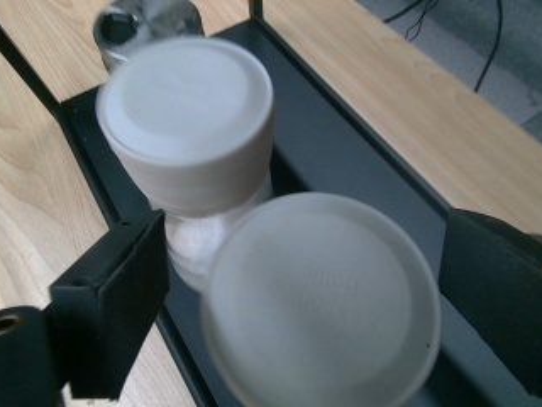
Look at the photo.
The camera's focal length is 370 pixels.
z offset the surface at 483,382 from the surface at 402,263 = 11.2 cm.
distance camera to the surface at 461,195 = 27.8 cm.
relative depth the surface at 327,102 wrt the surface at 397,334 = 22.3 cm.
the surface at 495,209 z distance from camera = 27.3 cm.
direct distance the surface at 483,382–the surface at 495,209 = 12.7 cm.
